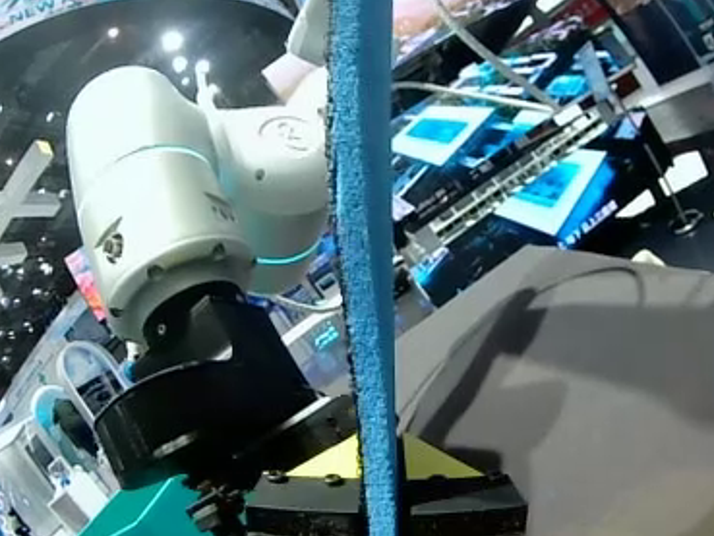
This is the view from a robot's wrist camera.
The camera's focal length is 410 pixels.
(1) I need to know: is pixel 95,84 nearer the camera than pixel 161,18 is? Write 1 for yes and 0 for no.
Solution: 1
(2) Could you check which is nearer to the camera, pixel 608,2 or pixel 432,403?
Solution: It looks like pixel 432,403 is nearer.
(3) Distance from camera to pixel 701,237 minus distance to pixel 271,409: what is it? Roughly is fine.
Solution: Something like 4 ft.
(4) In the actual world, pixel 161,18 is how far from pixel 57,331? Roughly is fine.
Solution: Close to 17 ft.
(5) Quick one: depth of pixel 57,331? Roughly is fine.
Solution: 18 ft.
(6) How long would a straight line from pixel 701,237 to pixel 608,2 be? Roughly is fine.
Solution: It comes to 12 ft.
